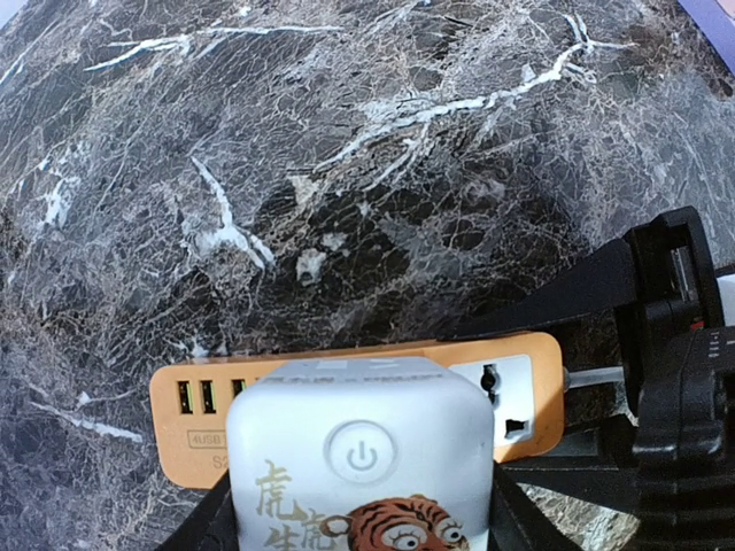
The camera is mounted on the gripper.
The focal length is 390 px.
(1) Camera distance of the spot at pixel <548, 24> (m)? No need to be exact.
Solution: 0.19 m
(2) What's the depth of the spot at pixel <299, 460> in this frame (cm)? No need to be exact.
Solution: 7 cm
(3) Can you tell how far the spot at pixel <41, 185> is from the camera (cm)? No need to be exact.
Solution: 18 cm
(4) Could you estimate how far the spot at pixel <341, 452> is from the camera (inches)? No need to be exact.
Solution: 3 in
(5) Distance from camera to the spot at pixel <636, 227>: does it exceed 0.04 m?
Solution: yes
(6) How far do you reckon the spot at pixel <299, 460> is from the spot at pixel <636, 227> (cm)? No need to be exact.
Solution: 12 cm
